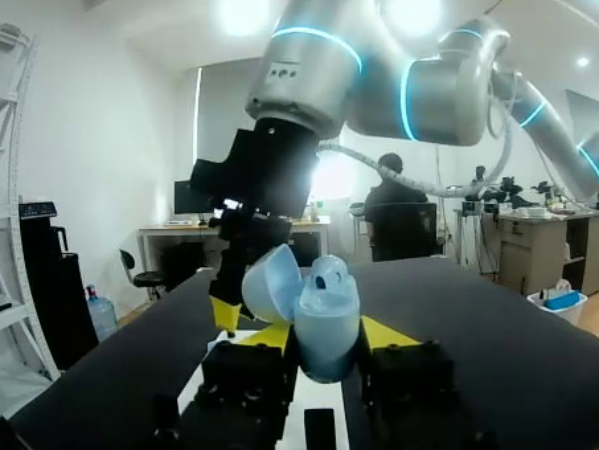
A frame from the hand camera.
Query: Given 3 meters, is pixel column 87, row 254 nearer the camera than that?
Result: Yep.
Query: quick check: pixel column 146, row 15 or pixel column 161, row 269 closer to cam?
Result: Pixel column 146, row 15.
Query: What is the depth value of pixel column 220, row 151? No need to be exact.
Result: 2.8 meters.
Query: Between pixel column 241, row 158 and pixel column 362, row 230, which is nearer the lens?
Result: Pixel column 241, row 158.
